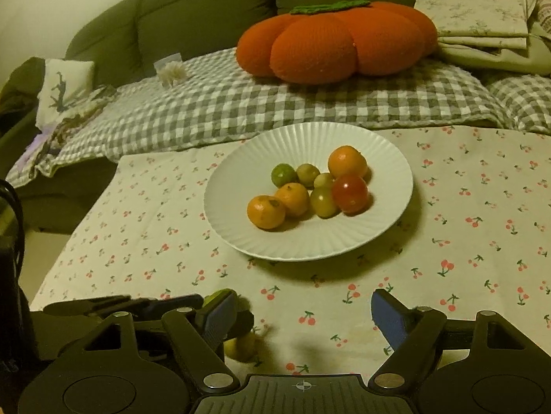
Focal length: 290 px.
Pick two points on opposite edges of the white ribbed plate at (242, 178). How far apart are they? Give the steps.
Actual size ~ 20.6 cm
Edge pixels: (204, 208), (412, 174)
Apparent size = sqrt((412 - 204)**2 + (208 - 174)**2) = 211 px
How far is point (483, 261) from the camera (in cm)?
22.5
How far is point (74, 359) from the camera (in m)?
0.051
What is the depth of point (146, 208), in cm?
37.6
